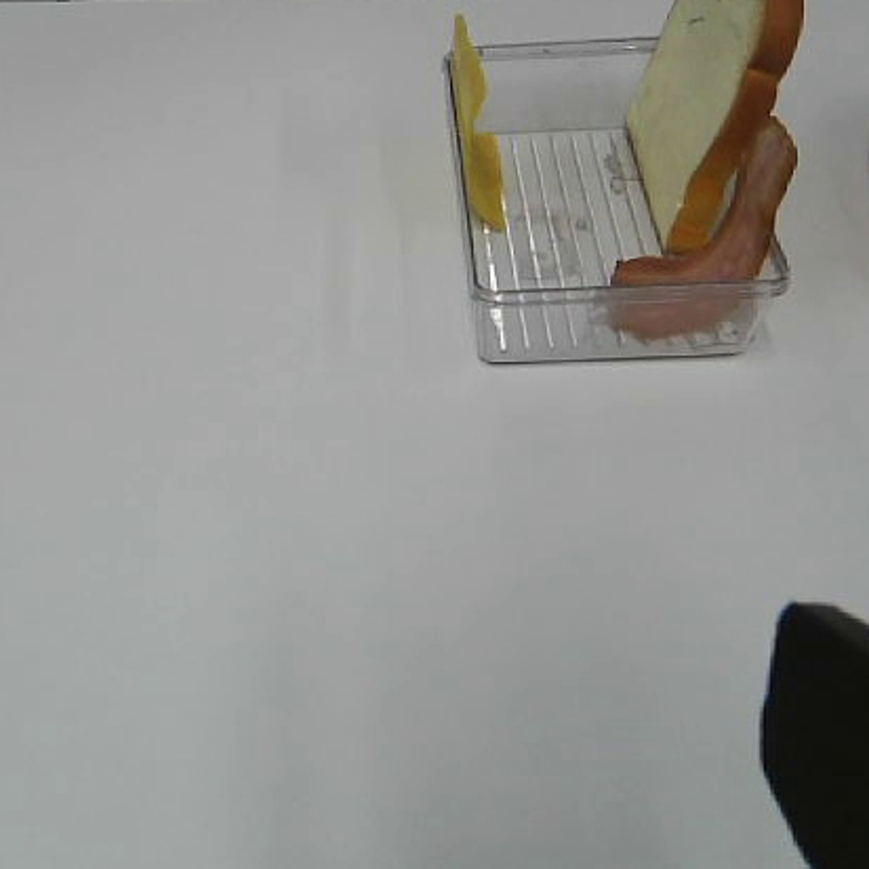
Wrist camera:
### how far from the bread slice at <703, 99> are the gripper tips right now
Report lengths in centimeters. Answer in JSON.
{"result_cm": 43.3}

